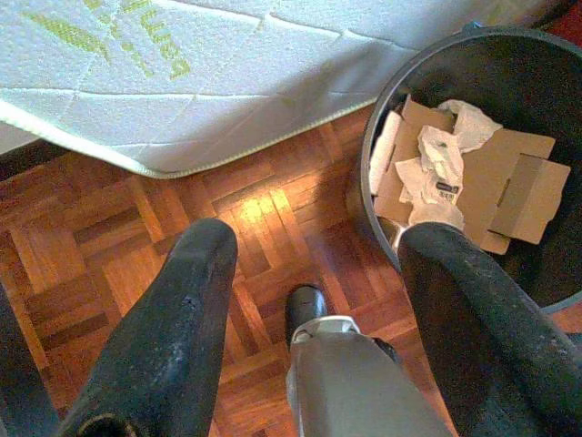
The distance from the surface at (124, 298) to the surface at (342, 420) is 57.3 cm.
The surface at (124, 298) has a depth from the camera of 62.9 cm.
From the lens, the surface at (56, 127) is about 30.0 cm away.
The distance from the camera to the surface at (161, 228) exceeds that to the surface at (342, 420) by 48.5 cm.
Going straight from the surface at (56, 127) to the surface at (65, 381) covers 51.7 cm.
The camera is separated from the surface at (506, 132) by 47.4 cm.
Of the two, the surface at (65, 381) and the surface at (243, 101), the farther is the surface at (65, 381).
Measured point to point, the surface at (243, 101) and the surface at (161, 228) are 32.5 cm apart.
